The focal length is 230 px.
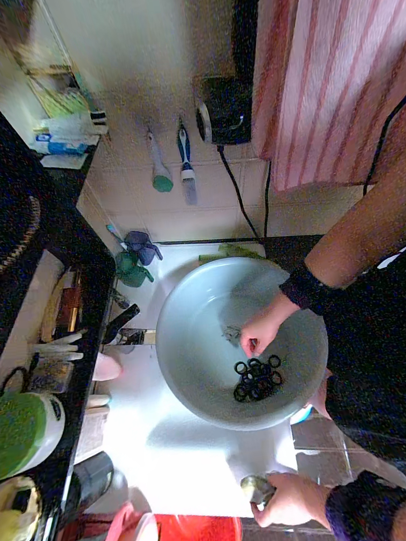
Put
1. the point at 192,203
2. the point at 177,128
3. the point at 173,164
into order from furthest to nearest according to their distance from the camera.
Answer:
1. the point at 192,203
2. the point at 173,164
3. the point at 177,128

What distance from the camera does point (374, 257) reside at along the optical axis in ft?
1.207

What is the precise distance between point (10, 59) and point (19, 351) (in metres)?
0.471

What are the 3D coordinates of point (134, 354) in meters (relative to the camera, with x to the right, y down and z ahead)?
(-0.196, 0.239, 0.650)

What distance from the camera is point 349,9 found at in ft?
0.699

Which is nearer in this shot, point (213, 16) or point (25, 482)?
point (213, 16)

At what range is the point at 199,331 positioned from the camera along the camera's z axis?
0.664 metres

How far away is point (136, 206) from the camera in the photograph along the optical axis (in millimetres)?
648

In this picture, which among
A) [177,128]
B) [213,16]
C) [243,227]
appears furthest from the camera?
[243,227]

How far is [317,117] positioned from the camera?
30.5 cm

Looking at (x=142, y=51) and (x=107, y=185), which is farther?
(x=107, y=185)

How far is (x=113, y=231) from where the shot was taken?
709 millimetres

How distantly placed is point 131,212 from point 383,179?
0.581 meters

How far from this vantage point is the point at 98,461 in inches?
19.61

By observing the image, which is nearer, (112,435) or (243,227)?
(112,435)

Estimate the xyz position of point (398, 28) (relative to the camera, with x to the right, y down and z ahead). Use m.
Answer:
(0.195, -0.241, 0.227)

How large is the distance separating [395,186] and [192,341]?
549mm

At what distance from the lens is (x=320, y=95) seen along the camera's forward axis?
0.925ft

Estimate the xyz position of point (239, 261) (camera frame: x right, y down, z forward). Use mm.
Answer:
(103, -26, 635)

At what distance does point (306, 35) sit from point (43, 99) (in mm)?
434

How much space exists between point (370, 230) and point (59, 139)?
54.1 cm

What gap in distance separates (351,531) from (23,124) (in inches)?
32.08

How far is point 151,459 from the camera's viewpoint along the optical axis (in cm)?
56.4
